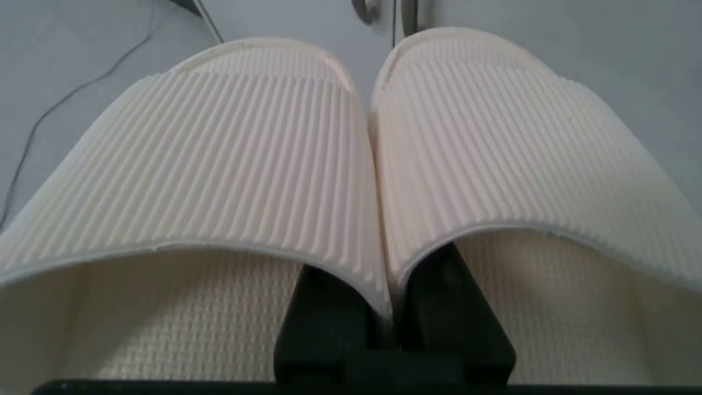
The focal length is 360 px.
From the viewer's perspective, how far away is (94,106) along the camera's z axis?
107.1 centimetres

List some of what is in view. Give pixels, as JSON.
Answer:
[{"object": "white slippers", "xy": [362, 188]}]
